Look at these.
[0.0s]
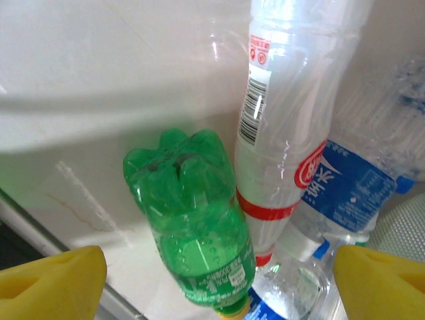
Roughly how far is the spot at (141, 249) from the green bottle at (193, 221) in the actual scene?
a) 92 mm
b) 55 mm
a

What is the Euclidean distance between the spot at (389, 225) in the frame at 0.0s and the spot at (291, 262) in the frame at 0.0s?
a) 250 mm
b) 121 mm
b

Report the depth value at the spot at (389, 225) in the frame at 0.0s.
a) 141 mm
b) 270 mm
b

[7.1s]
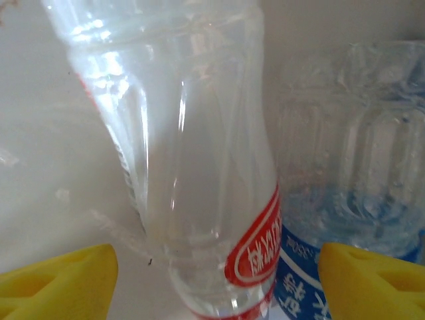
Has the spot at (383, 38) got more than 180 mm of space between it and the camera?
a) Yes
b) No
b

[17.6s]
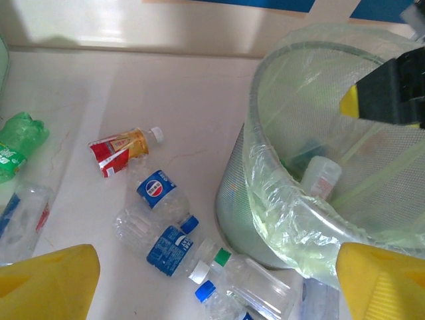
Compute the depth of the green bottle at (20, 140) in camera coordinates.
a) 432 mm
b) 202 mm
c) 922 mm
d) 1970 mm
a

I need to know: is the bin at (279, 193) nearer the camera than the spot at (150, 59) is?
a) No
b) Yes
b

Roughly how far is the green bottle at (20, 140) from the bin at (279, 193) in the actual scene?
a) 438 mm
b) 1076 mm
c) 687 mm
a

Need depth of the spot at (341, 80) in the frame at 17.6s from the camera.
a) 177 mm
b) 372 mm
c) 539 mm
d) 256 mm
b

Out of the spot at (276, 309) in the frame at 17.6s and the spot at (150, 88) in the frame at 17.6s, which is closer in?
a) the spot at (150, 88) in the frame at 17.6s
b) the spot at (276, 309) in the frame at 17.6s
b

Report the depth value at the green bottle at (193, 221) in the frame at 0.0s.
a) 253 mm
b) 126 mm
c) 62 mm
b

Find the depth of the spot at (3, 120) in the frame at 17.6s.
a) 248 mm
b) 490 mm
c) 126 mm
b

